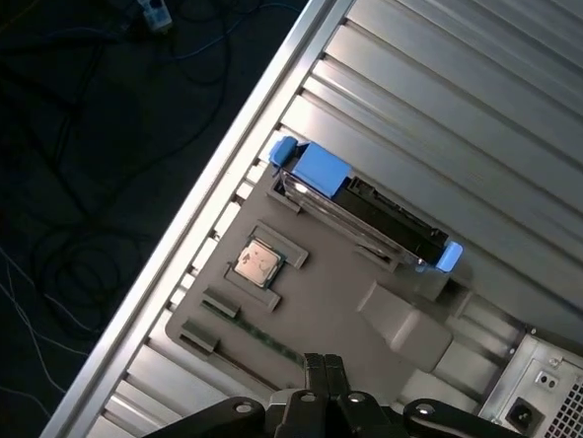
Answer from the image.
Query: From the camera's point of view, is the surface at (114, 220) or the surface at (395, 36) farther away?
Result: the surface at (114, 220)
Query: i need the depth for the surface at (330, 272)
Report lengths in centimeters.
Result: 35.8 centimetres
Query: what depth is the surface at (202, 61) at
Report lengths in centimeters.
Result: 117.4 centimetres
